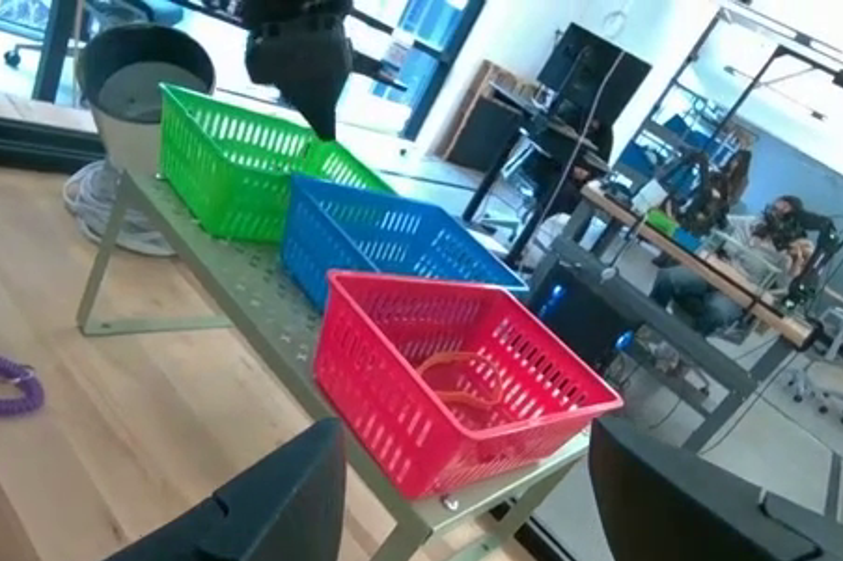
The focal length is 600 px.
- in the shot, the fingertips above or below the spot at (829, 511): above
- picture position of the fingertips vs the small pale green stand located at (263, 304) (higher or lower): lower
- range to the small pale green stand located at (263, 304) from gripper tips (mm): 271
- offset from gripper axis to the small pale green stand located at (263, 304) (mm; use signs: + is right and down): -106, 53
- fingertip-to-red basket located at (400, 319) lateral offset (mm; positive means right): -25
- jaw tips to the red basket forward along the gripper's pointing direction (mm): 225
